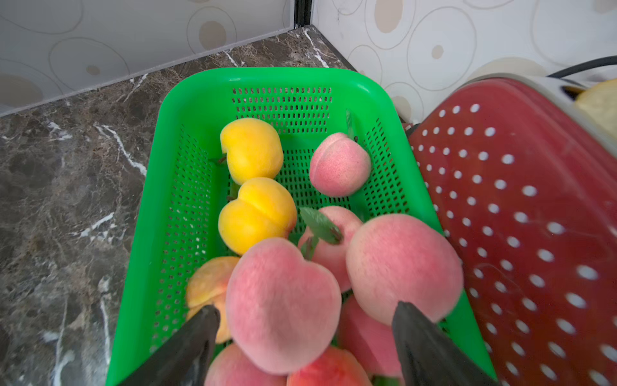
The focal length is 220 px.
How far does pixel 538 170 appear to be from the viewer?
0.137 metres

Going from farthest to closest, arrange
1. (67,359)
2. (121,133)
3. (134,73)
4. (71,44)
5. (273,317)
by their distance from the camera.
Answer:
(134,73) > (71,44) > (121,133) > (67,359) > (273,317)

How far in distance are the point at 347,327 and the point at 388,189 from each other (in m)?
0.145

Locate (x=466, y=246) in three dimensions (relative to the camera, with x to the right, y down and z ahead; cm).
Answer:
(13.3, 4.3, 18.1)

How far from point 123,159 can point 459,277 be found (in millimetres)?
410

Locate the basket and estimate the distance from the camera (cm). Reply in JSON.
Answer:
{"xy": [267, 75], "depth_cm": 26.9}

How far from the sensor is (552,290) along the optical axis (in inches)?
5.17

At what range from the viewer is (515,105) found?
15.3 cm

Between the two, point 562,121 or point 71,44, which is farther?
point 71,44

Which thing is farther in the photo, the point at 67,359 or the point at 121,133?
the point at 121,133

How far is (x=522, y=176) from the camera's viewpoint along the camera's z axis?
14.4 cm

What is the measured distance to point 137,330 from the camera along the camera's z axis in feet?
0.490

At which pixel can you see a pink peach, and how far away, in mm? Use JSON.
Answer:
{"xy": [283, 300], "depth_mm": 128}

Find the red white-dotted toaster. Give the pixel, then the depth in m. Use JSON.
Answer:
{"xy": [518, 216], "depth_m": 0.146}

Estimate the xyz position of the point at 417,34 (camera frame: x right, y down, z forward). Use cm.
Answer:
(17.6, -23.3, 34.4)

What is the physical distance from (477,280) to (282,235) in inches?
6.75

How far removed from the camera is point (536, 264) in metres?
0.138

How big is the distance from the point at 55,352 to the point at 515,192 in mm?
424

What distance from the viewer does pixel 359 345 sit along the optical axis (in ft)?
0.580

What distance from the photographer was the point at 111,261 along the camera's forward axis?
0.251 meters
